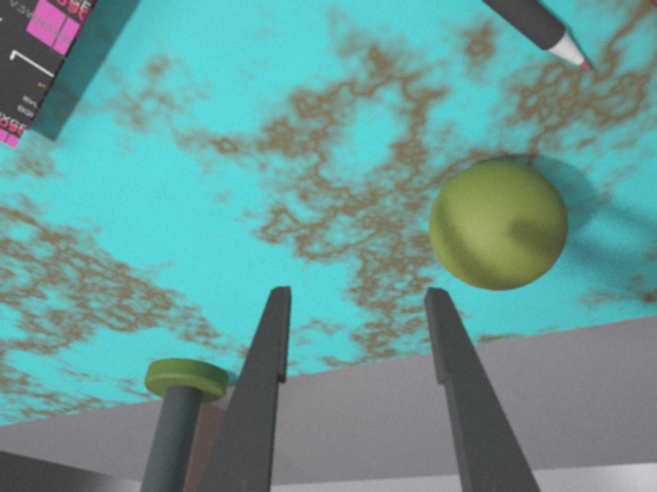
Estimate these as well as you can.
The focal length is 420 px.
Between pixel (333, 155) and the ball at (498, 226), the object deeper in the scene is pixel (333, 155).
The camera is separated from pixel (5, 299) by 35.9 cm.
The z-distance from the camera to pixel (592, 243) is 28.0 cm.
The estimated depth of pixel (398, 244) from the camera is 28.6 cm.
